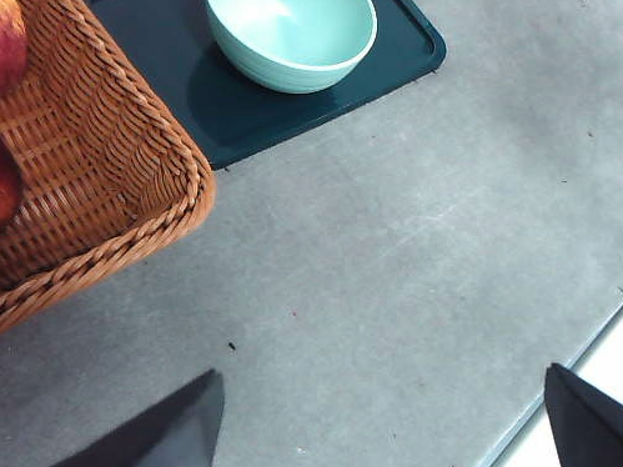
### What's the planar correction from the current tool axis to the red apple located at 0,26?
7.9in to the left, then 3.0in up

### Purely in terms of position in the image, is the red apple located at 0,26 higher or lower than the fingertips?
higher

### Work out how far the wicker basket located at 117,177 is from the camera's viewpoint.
~13.3in

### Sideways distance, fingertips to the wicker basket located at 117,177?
6.3in to the left

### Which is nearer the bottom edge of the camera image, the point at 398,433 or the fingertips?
the point at 398,433

